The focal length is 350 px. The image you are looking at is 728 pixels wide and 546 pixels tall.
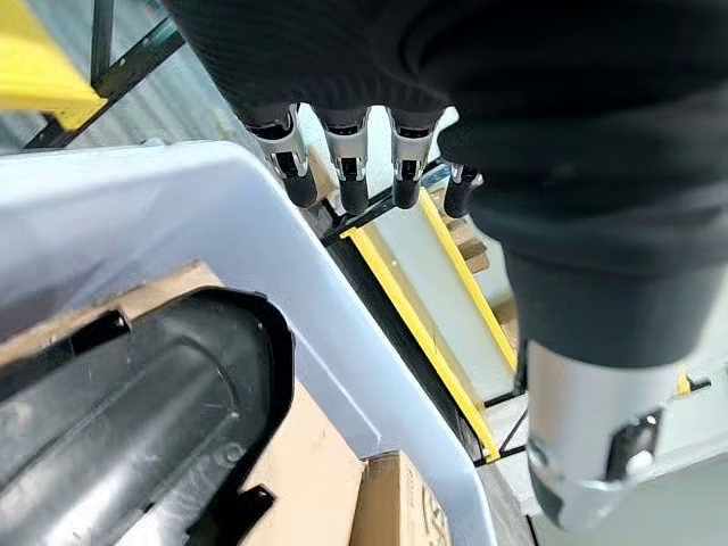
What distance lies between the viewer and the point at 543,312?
6.4cm

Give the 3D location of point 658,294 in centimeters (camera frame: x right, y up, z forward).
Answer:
(4.2, 0.0, 5.3)

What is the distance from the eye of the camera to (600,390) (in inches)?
2.48

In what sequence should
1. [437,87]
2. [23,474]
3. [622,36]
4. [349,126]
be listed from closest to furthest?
[622,36], [437,87], [23,474], [349,126]

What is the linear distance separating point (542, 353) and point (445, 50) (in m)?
0.055

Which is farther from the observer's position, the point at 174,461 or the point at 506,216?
the point at 174,461

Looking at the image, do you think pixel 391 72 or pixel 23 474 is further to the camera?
pixel 23 474

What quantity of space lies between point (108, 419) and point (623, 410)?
6.00 inches

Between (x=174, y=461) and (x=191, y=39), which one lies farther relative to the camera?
(x=174, y=461)

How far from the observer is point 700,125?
4.4cm

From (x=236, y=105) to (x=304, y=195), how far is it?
73 mm

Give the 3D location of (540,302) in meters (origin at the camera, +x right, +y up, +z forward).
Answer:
(0.030, -0.002, 0.063)

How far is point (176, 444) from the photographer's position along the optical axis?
140 millimetres

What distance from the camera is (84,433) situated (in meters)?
0.118

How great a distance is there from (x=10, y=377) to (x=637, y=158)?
16.5cm

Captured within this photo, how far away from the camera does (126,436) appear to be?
12.7 cm

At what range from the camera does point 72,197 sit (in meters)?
0.126

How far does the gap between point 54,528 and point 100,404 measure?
0.038 meters

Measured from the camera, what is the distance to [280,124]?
0.130 m

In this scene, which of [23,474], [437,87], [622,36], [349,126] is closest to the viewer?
[622,36]

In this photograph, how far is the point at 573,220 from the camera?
0.053m

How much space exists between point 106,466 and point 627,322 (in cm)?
15.2

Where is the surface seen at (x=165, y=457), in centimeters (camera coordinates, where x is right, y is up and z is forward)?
(-7.8, -6.2, 13.5)
